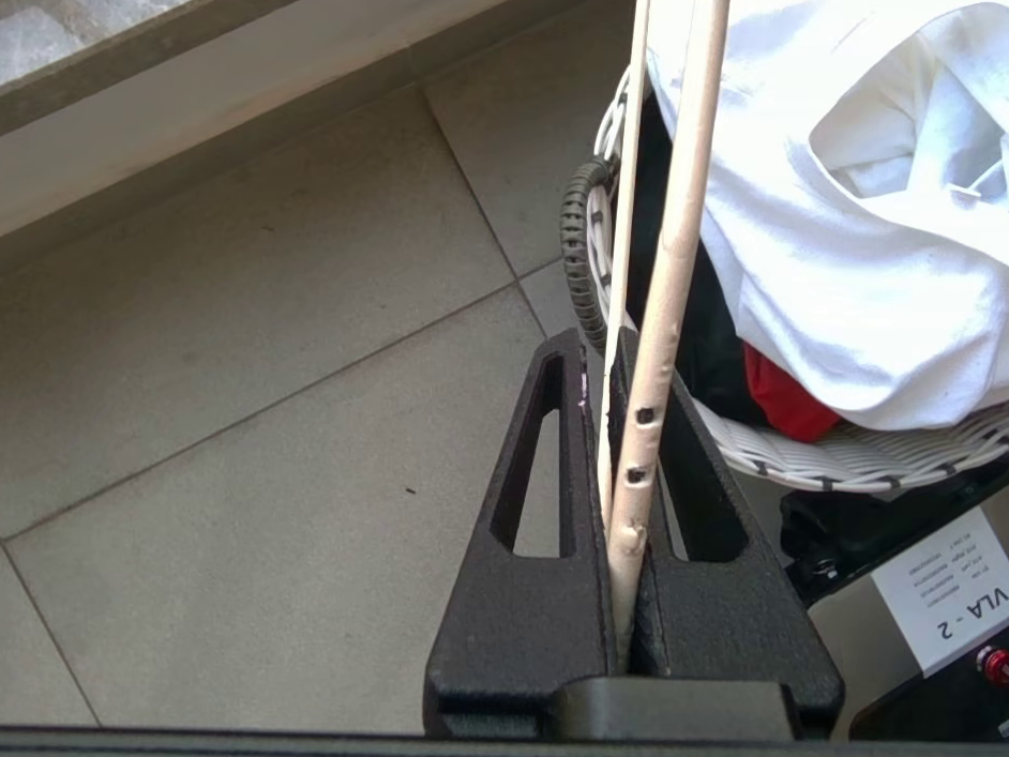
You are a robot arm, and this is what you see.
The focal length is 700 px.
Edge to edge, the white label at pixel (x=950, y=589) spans 10.3 cm.
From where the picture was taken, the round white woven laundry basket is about 47.9 cm away.
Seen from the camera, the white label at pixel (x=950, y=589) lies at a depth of 54.9 cm.
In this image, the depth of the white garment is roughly 36.9 cm.
